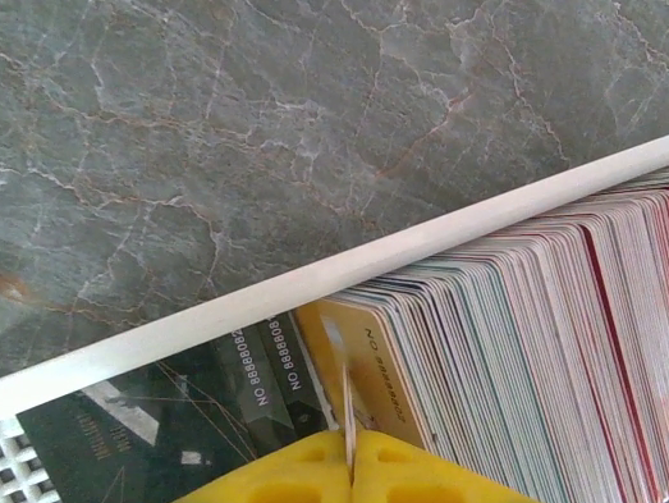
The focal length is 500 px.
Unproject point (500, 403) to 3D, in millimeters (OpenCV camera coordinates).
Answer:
(39, 35, 113)

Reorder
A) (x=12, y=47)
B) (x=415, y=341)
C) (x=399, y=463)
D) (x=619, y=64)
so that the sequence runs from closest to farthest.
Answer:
(x=399, y=463) < (x=415, y=341) < (x=12, y=47) < (x=619, y=64)

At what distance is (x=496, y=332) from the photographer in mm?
111

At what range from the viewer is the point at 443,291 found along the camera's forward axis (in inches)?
4.24

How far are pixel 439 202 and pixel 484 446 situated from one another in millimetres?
81

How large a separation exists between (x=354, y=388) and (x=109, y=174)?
0.090 metres

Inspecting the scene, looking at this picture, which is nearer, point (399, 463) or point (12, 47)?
point (399, 463)

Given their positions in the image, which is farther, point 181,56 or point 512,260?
point 181,56

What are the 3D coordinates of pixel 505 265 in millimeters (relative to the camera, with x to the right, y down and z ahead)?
(39, 3, 111)

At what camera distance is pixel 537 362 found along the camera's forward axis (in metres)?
0.115

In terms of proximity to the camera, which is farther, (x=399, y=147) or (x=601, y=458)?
(x=399, y=147)

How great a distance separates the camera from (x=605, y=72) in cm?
17.6

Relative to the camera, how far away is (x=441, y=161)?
0.165 meters

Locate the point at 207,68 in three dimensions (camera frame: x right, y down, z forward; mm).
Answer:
(-36, -52, 145)

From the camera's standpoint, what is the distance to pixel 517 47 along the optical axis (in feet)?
0.547

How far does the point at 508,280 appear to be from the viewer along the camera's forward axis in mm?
111

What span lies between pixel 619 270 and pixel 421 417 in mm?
60

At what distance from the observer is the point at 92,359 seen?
10.8 centimetres

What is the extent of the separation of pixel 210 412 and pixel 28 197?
0.078m

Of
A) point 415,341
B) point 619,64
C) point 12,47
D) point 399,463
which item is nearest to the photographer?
point 399,463

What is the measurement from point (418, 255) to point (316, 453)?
0.186 ft

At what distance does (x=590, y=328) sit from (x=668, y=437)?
0.042 metres

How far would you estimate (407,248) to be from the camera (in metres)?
0.119
